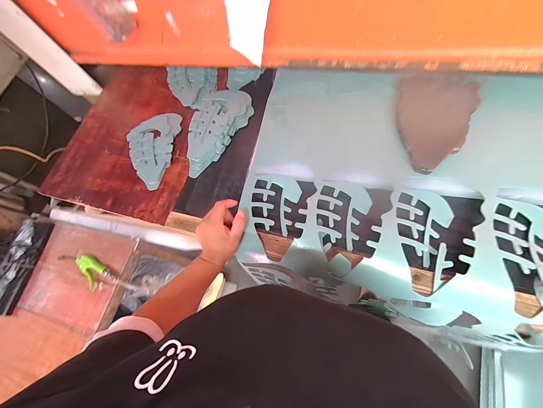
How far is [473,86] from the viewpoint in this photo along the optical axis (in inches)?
17.14

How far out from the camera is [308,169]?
48.1 cm

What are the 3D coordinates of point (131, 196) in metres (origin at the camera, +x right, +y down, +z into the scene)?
(-0.325, -0.018, 0.592)

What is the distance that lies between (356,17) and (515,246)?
41.9 centimetres

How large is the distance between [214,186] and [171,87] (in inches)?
12.83

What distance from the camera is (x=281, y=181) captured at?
49.4 cm

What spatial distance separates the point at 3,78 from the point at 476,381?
248.2 centimetres

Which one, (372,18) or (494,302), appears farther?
(372,18)

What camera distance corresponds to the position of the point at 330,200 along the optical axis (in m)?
0.446

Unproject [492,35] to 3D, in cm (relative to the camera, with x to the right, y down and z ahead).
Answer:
(33.2, -25.3, 38.4)

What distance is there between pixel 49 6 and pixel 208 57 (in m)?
0.394

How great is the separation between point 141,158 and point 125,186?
0.078 m

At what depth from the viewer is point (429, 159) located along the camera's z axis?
1.361ft

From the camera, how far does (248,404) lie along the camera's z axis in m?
0.159

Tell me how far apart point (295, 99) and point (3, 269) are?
110.5cm

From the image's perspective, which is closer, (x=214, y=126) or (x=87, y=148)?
(x=214, y=126)

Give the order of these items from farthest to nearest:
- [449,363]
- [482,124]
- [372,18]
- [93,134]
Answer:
[449,363]
[93,134]
[482,124]
[372,18]

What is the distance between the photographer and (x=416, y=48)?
0.429m

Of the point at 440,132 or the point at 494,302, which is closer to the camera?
the point at 494,302

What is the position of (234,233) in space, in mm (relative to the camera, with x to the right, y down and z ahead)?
(-63, 50, 430)

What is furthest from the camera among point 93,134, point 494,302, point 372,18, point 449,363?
point 449,363

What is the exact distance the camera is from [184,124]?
0.629 meters

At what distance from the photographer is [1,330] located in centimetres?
81.9
